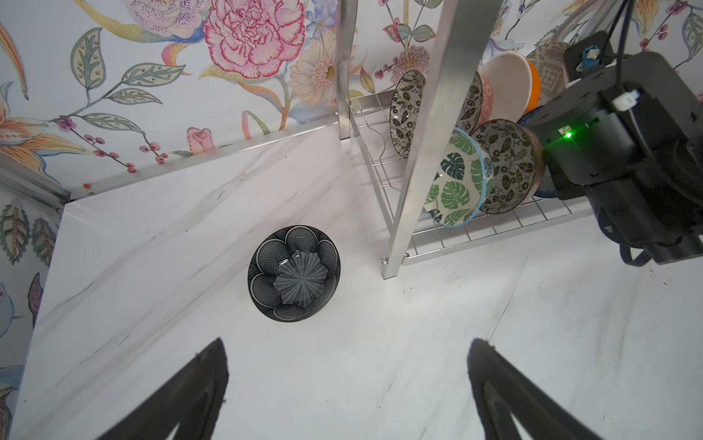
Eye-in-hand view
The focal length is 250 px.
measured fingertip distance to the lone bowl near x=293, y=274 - 26 centimeters.
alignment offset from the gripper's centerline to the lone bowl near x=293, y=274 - Left 8 centimeters, down 14 centimeters.
